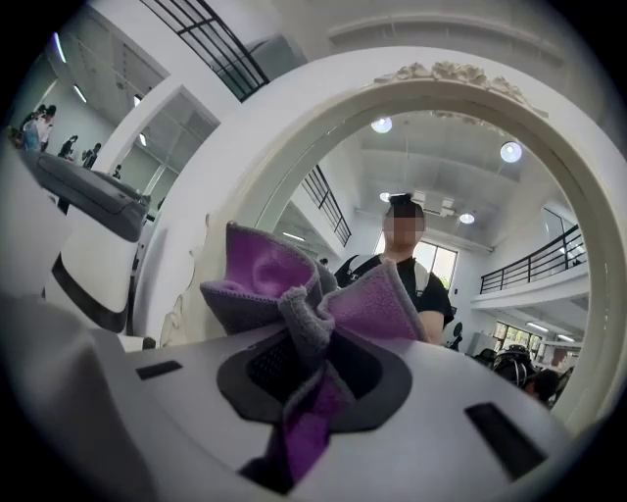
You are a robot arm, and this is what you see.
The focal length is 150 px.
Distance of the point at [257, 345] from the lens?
6.3 centimeters

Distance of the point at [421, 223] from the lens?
52.2 centimeters

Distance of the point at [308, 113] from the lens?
18.8 centimeters

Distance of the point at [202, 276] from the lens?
14.1 centimeters

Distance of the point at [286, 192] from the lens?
20.9 centimeters

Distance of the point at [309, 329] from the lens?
7.6 centimeters

